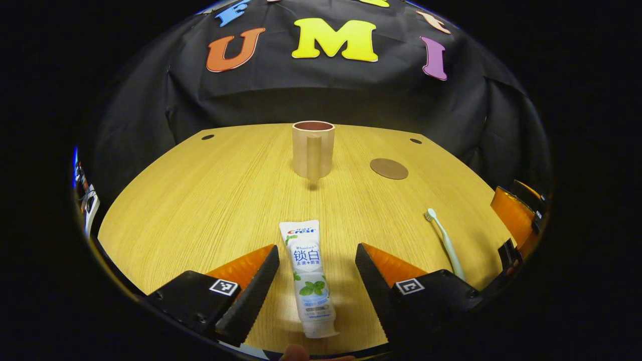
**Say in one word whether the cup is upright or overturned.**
upright

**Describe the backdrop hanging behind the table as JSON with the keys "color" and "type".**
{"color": "black", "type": "cloth"}

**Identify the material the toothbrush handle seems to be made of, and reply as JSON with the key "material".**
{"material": "plastic"}

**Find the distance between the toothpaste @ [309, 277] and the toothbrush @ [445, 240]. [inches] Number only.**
8.0

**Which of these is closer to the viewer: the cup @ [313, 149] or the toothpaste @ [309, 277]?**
toothpaste

